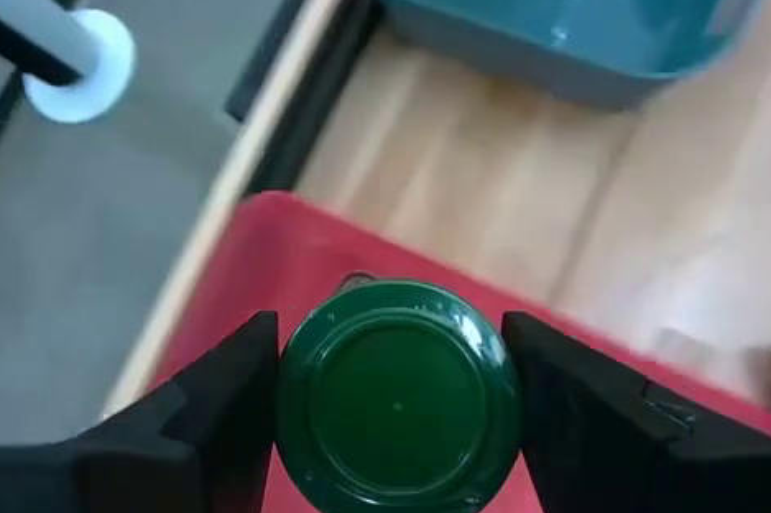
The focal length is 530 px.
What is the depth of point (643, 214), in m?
0.247
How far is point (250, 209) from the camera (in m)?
0.212
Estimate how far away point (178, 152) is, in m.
1.147
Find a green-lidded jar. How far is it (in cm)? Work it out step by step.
Pixel: (400, 426)
Endpoints: (278, 406), (518, 406)
Size in pixels = 518 − 278 = 240 px
Actual size ≈ 4.1 cm
Depth = focal length × actual size / size in pixels = 530 × 4.1 / 240 = 9.1 cm
